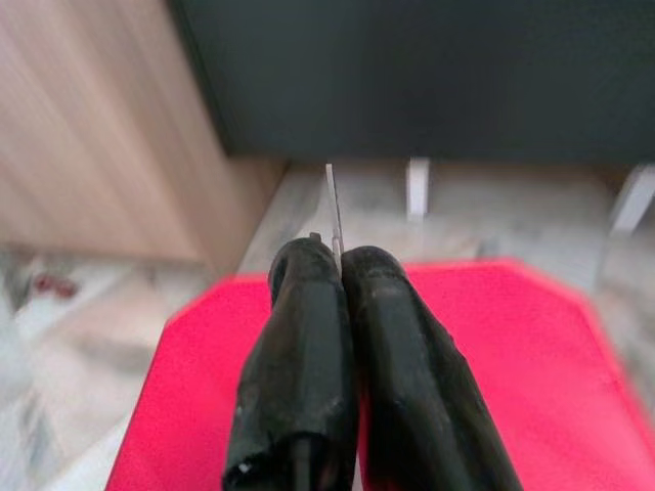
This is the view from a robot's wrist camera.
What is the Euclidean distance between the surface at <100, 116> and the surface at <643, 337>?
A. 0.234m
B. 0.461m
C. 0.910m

C

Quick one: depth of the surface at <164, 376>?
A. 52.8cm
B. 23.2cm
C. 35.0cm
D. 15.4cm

B

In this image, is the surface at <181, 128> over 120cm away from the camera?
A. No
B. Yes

A

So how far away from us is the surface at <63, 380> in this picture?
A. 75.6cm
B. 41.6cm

A

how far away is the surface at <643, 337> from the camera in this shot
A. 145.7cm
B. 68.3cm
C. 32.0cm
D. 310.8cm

B

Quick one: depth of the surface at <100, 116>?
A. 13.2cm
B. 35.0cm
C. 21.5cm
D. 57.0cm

D

